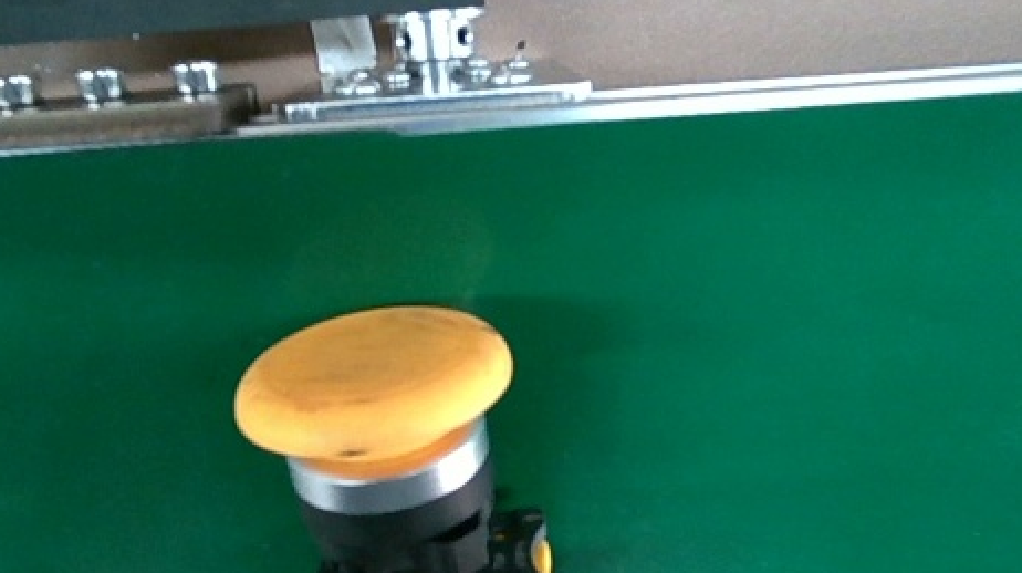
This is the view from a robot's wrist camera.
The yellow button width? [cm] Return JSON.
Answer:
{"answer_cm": 3.8}
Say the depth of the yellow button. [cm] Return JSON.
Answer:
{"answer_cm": 11.1}
